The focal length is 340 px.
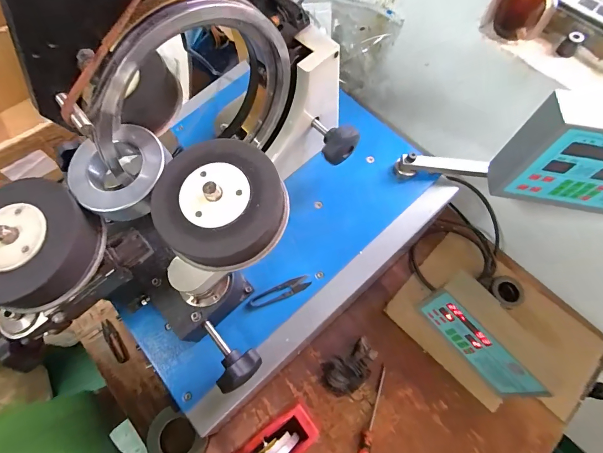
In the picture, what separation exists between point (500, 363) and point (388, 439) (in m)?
0.248

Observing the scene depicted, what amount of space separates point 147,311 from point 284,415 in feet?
0.937

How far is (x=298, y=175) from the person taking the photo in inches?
23.23

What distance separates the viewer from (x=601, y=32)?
506 mm

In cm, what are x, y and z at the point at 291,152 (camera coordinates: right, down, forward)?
(-1.6, -11.8, 54.1)

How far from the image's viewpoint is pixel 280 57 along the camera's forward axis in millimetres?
425

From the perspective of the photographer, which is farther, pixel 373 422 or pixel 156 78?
pixel 373 422

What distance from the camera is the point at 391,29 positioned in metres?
0.673

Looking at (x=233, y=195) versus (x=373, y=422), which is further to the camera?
(x=373, y=422)

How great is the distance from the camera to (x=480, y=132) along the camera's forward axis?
0.675 meters

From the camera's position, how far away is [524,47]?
547 millimetres

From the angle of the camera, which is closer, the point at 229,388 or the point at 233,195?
the point at 233,195

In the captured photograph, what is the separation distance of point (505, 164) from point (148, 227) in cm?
52.7

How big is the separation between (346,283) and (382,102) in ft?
1.659

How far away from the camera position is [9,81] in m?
0.887

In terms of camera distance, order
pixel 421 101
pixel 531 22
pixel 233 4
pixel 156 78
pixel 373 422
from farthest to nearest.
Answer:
pixel 421 101
pixel 373 422
pixel 531 22
pixel 156 78
pixel 233 4

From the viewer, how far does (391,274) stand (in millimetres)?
766

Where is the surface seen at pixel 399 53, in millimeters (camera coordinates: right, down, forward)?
(205, -360, 705)

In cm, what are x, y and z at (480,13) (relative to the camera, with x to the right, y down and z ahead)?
(28.6, -34.0, 53.9)

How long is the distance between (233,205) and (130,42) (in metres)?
0.164

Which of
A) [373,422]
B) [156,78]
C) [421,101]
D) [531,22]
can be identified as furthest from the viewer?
[421,101]

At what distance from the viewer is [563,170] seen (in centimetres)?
44.0

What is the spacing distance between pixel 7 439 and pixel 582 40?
1.031 meters
